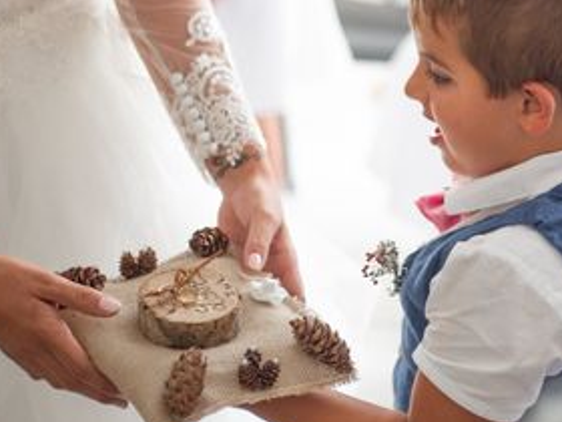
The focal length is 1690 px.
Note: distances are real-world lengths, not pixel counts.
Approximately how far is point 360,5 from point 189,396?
3.40m

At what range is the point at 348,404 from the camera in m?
1.56

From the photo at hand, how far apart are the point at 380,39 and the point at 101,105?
7.65 feet

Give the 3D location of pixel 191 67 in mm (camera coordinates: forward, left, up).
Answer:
(2018, 106, 171)

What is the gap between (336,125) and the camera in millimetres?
5224

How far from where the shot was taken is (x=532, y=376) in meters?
1.47

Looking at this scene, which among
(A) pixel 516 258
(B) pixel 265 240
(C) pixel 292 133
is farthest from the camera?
(C) pixel 292 133

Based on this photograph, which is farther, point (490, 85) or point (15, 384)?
point (15, 384)

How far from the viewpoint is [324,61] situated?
13.7 ft

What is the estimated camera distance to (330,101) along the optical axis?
5269 mm

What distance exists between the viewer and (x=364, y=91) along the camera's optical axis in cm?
556

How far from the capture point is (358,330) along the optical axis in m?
2.37

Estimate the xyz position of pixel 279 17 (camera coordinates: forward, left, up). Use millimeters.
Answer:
(3929, 3, 451)

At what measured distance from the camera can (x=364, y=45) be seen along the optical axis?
4399mm

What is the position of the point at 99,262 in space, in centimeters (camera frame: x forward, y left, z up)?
(209, 22, -6)

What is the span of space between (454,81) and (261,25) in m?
2.42

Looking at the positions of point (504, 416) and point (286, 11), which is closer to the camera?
point (504, 416)

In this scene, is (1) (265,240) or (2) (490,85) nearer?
(2) (490,85)

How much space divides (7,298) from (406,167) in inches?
94.1

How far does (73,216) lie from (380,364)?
1323mm

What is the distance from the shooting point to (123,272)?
1710 mm

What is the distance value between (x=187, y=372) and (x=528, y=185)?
13.8 inches

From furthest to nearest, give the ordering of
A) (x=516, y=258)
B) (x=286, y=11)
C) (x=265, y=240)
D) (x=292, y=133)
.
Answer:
(x=292, y=133) > (x=286, y=11) > (x=265, y=240) > (x=516, y=258)
